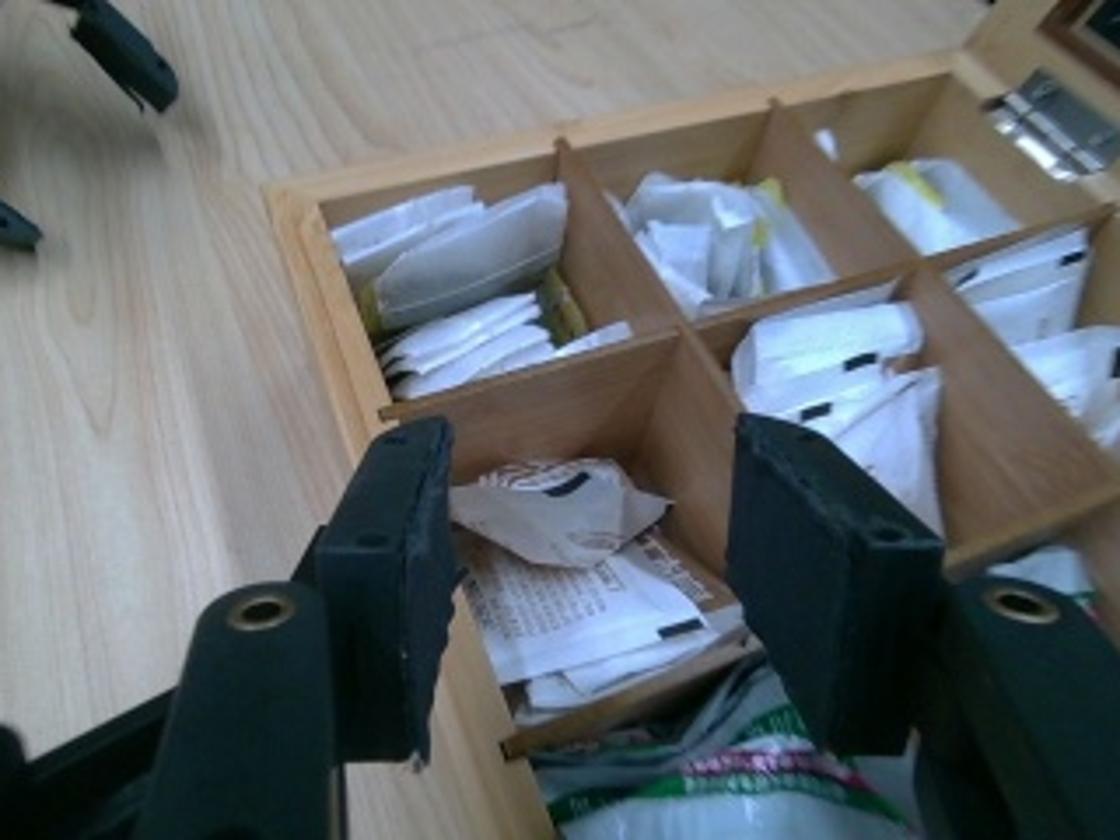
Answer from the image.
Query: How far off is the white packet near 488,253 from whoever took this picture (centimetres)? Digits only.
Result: 20.4
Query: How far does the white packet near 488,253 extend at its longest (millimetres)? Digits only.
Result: 57
